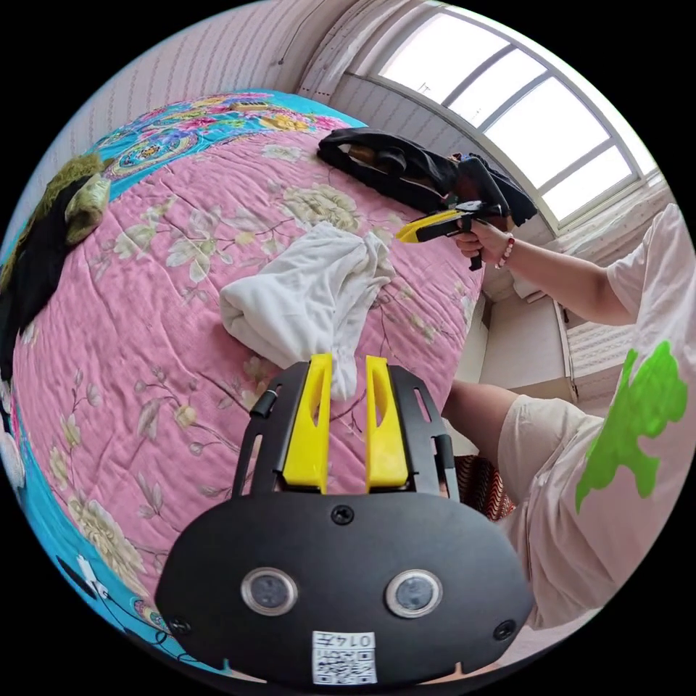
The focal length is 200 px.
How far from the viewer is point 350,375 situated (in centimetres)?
29.1

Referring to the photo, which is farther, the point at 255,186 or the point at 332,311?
the point at 255,186

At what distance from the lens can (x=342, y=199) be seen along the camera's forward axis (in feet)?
1.363

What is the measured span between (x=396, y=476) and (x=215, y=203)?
490 mm

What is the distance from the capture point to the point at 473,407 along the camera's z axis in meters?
0.459

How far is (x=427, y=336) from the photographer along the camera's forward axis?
391 mm

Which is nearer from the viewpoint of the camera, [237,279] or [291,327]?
[291,327]

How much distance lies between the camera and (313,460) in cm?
6.6

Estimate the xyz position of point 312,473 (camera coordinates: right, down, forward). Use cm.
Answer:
(-1.3, 4.0, 6.1)

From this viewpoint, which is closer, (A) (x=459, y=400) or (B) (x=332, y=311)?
(B) (x=332, y=311)

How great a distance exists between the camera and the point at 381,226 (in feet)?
1.417

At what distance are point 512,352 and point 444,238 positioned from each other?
1228 millimetres

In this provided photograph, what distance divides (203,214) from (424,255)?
1.668 ft

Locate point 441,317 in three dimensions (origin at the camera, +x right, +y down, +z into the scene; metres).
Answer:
(0.205, -0.082, 0.426)

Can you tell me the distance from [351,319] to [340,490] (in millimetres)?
256

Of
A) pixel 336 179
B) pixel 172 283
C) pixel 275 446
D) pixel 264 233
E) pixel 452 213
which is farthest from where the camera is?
pixel 336 179

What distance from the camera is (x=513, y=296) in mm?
1538

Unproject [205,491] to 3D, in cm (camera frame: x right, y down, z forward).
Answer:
(-17.0, 16.1, 17.0)

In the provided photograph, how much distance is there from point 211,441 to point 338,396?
172 millimetres

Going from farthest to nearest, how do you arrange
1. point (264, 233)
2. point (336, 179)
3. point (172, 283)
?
point (336, 179)
point (264, 233)
point (172, 283)

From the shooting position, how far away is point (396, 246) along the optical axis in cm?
43.0

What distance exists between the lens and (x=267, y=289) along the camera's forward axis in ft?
0.751

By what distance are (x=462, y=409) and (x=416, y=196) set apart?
647mm
